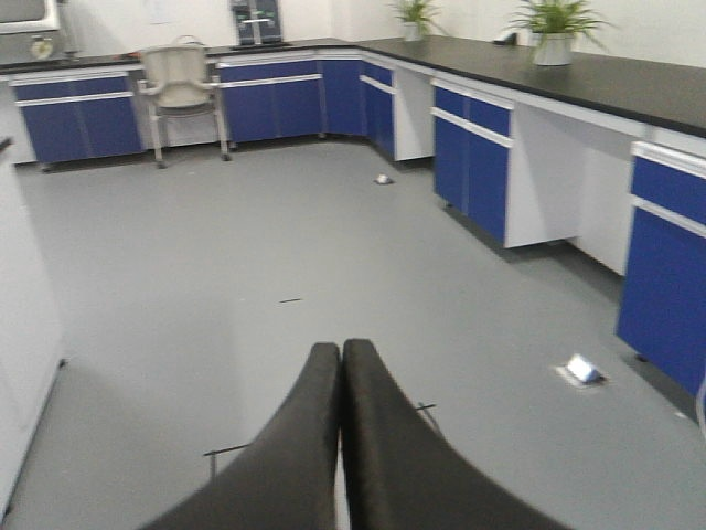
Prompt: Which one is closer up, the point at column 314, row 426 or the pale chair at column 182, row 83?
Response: Of the point at column 314, row 426 and the pale chair at column 182, row 83, the one in front from the camera's view is the point at column 314, row 426.

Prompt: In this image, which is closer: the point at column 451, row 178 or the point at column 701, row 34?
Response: Between the point at column 451, row 178 and the point at column 701, row 34, the one closer to the camera is the point at column 701, row 34.

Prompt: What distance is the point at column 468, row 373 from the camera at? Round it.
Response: Measured from the camera, the point at column 468, row 373 is 5 feet away.

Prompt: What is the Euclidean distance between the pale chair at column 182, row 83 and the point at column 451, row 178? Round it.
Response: The direct distance between the pale chair at column 182, row 83 and the point at column 451, row 178 works out to 7 feet.

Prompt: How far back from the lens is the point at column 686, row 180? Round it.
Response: The camera sees the point at column 686, row 180 at a depth of 4 feet.

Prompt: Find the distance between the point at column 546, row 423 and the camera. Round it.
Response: The point at column 546, row 423 is at a depth of 5 feet.

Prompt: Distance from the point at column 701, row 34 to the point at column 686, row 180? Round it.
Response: Between the point at column 686, row 180 and the point at column 701, row 34, the distance is 3 feet.

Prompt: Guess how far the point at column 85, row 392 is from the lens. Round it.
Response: Measured from the camera, the point at column 85, row 392 is 6 feet away.

